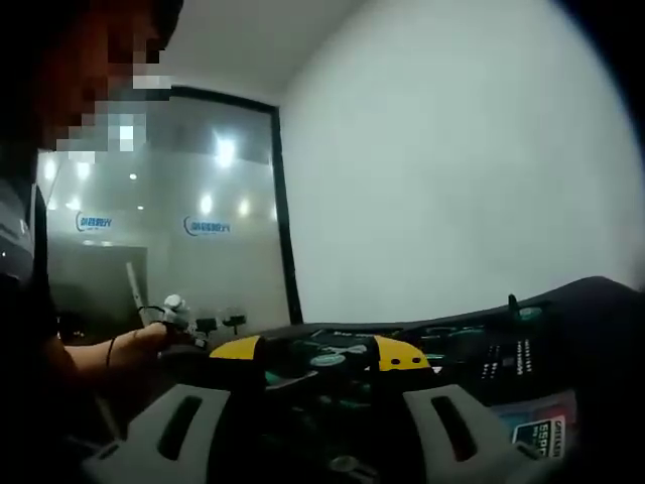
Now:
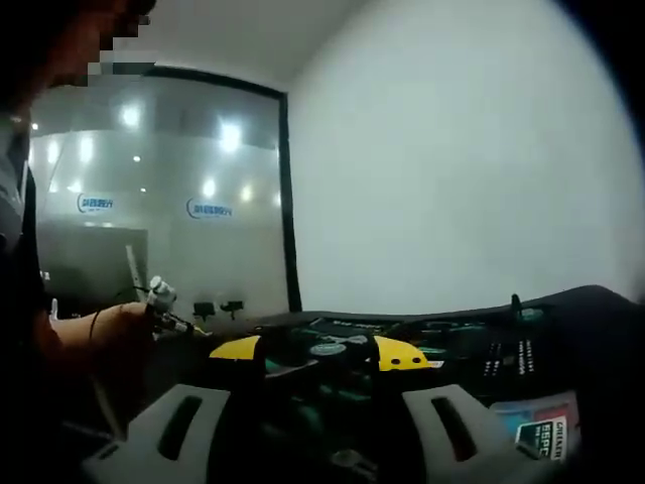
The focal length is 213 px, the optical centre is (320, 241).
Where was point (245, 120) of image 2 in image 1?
[239, 135]
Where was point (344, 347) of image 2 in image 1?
[343, 357]
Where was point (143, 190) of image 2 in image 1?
[141, 207]
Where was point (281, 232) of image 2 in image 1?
[279, 245]
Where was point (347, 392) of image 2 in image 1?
[346, 401]
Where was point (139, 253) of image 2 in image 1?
[139, 270]
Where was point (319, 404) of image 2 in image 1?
[319, 414]
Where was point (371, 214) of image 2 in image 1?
[367, 223]
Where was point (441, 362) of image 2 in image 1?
[439, 368]
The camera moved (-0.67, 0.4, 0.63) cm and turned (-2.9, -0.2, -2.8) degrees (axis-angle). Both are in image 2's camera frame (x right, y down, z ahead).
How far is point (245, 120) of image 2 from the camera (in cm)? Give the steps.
In image 1: (239, 135)
Lens distortion: too large to triangulate
Estimated depth ≈ 116.5 cm
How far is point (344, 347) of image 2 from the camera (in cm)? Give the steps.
In image 1: (343, 357)
Lens distortion: too large to triangulate
Estimated depth ≈ 29.1 cm
